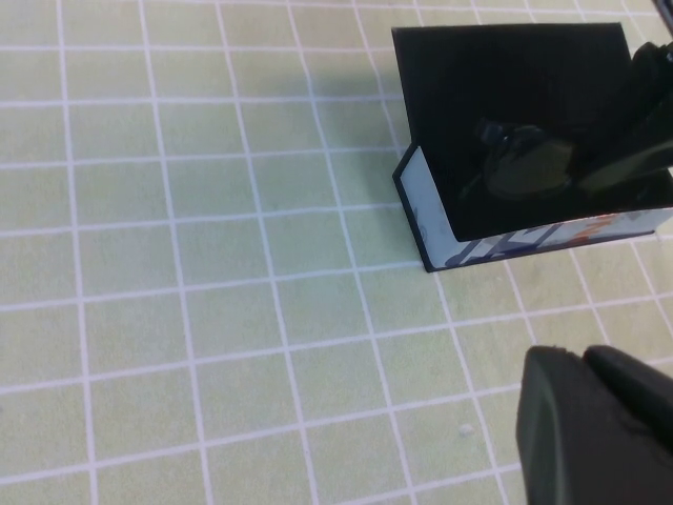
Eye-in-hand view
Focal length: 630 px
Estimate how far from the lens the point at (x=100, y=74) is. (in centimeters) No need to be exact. About 38 centimeters from the camera.
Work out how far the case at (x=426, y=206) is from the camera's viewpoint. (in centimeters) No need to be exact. Roughly 36 centimeters.
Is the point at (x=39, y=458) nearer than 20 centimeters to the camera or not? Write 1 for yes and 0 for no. 0
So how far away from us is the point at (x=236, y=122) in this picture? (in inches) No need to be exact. The camera is 15 inches from the point at (x=236, y=122).
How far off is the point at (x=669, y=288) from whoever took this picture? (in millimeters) Somewhere near 413 millimeters.
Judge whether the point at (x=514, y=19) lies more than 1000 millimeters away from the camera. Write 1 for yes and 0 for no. 0
